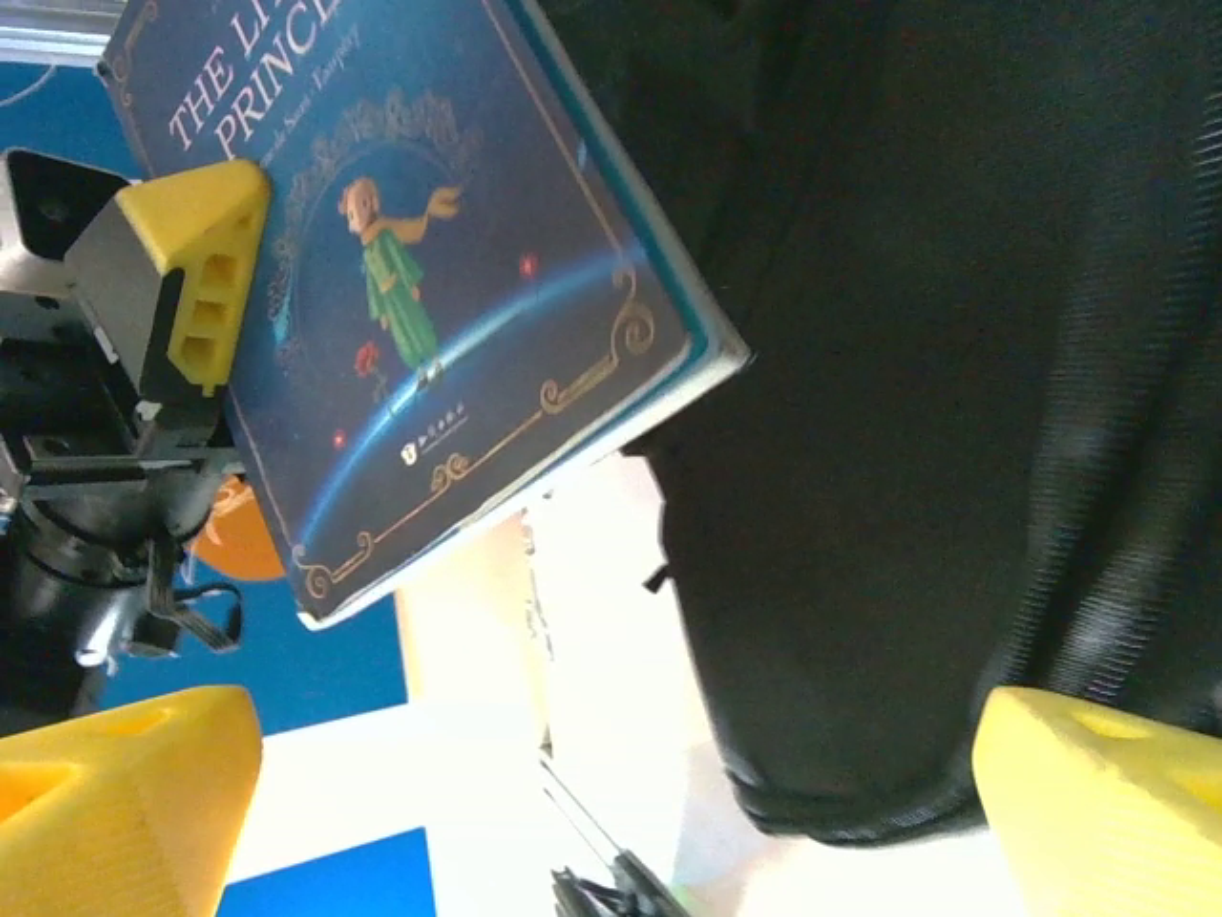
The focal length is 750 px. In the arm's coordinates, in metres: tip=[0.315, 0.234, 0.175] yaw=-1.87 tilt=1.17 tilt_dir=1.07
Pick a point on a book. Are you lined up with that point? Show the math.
Book: at (482, 310)
Going straight down, the gripper lands at: (1193, 574)
Error right in the image ≈ -0.095 m
Error up in the image ≈ 0.044 m
Image right, in the arm's axes = (cos(yaw), sin(yaw)) = (cos(-1.87), sin(-1.87)) = (-0.295, -0.956)
Image up, in the arm's axes = (-sin(yaw), cos(yaw)) = (0.956, -0.295)
Move = error right × image right + error up × image up = -0.095 × (-0.295, -0.956) + 0.044 × (0.956, -0.295) = (0.070, 0.078) m
Target = tip + move = (0.315, 0.234) + (0.070, 0.078) = (0.385, 0.312) m
Length of the move = √(0.070² + 0.078²) = 0.105 m
Lined up (within 0.02 m)? 0.105 ≥ 0.02, so no
